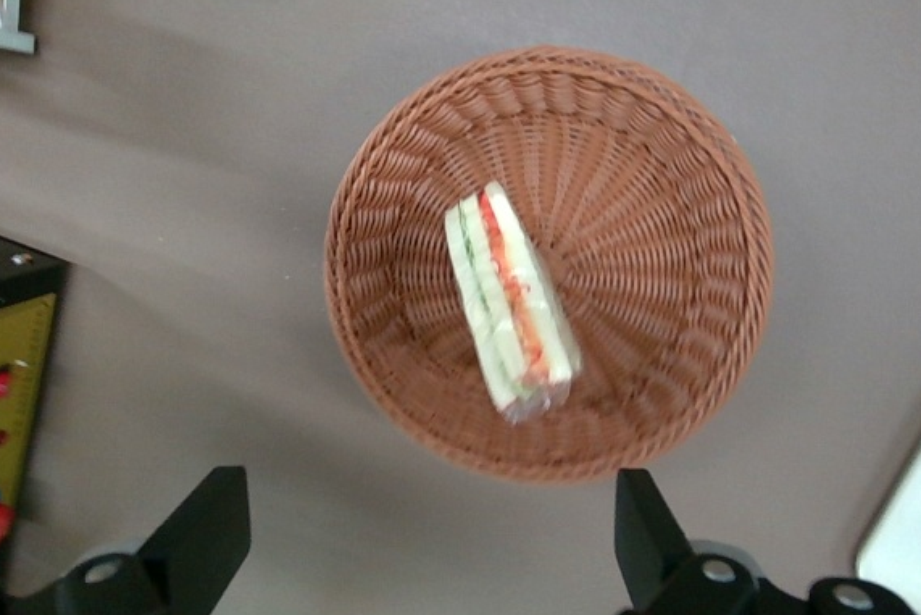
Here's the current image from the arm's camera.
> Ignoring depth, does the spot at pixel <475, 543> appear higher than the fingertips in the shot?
No.
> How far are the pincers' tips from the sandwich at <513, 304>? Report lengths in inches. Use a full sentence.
The distance separating the sandwich at <513, 304> from the fingertips is 8.4 inches.
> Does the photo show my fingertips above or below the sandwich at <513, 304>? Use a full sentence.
In the photo, the fingertips are below the sandwich at <513, 304>.
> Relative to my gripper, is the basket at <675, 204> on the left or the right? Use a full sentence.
To line up with the basket at <675, 204>, the gripper must shift right.
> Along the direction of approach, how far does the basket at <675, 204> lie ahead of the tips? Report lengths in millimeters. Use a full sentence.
In the gripper's forward direction, the gap from the tips to the basket at <675, 204> measures 284 millimeters.
